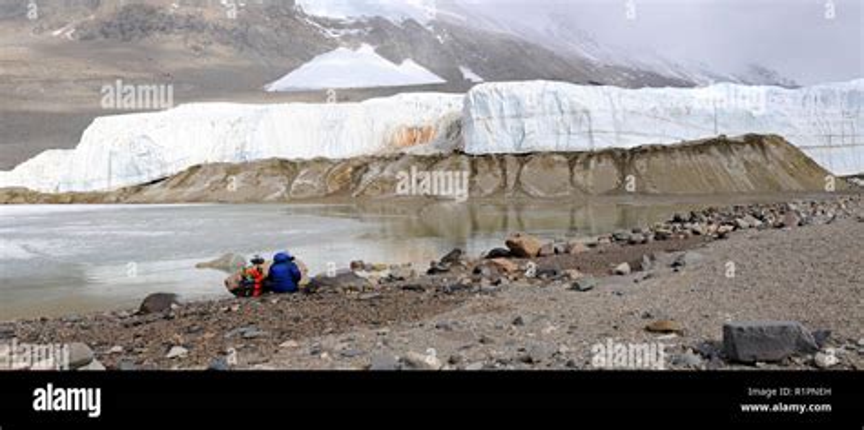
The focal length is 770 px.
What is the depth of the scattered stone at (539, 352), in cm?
593.0
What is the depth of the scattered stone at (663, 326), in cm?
657.4
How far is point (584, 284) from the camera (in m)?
9.805
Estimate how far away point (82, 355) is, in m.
6.277
